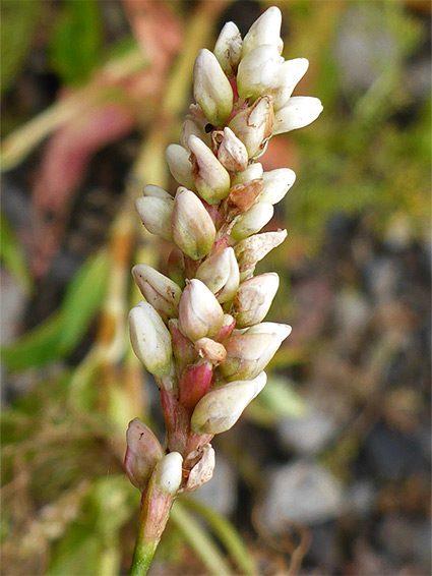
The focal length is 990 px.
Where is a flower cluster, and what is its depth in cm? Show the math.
Position in the image: (214, 251)
Edges: (170, 492), (271, 7)
Apparent span = sqrt((271 - 170)**2 + (492 - 7)**2) = 495 px
Real span ~ 2.2 cm
Distance = focal length * real span / apparent span = 990 * 2.2 / 495 = 4.4 cm
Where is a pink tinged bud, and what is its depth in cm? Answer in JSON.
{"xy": [211, 88], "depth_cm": 4.3}
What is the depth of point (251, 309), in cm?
4.3
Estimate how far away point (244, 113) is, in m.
0.043
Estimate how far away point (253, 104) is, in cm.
4.3
